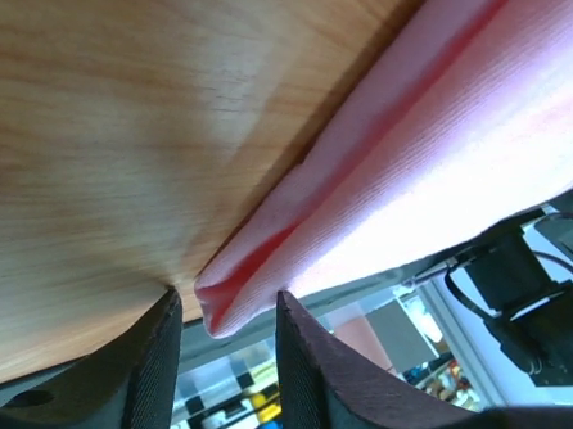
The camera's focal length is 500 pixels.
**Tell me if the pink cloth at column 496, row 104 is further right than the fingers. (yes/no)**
Yes.

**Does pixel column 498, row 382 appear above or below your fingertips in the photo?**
Below.

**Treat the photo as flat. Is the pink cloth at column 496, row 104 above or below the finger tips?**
Above.

